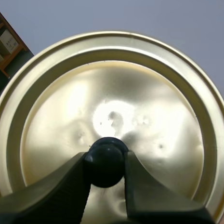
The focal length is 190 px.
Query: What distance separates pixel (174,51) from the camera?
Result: Roughly 147 millimeters from the viewpoint.
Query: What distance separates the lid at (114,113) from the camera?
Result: Roughly 158 millimeters from the viewpoint.
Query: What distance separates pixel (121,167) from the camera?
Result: Roughly 113 millimeters from the viewpoint.
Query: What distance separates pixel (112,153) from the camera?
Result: Roughly 114 millimeters from the viewpoint.
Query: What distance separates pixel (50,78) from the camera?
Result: Roughly 162 millimeters from the viewpoint.
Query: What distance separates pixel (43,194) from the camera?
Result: Roughly 70 millimeters from the viewpoint.
